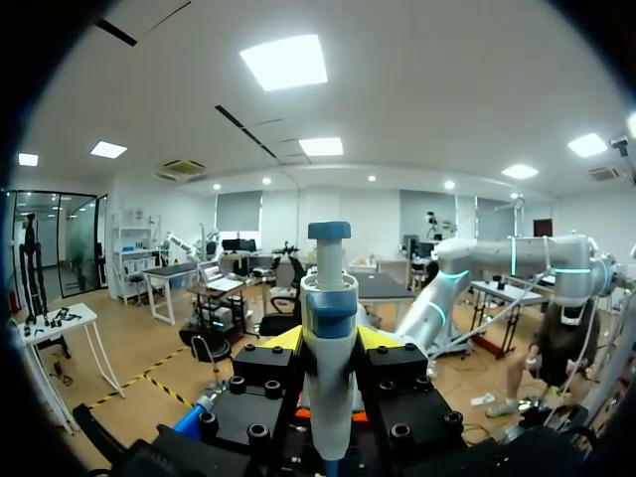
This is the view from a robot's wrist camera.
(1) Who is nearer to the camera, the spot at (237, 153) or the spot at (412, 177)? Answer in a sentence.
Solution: Of the spot at (237, 153) and the spot at (412, 177), the one in front from the camera's view is the spot at (237, 153).
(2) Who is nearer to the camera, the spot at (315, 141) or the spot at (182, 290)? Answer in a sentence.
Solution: Of the spot at (315, 141) and the spot at (182, 290), the one in front from the camera's view is the spot at (315, 141).
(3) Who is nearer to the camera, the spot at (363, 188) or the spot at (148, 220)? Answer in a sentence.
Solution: Of the spot at (363, 188) and the spot at (148, 220), the one in front from the camera's view is the spot at (148, 220).
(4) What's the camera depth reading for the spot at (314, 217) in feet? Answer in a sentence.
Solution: In camera coordinates, the spot at (314, 217) has a depth of 17.4 feet.
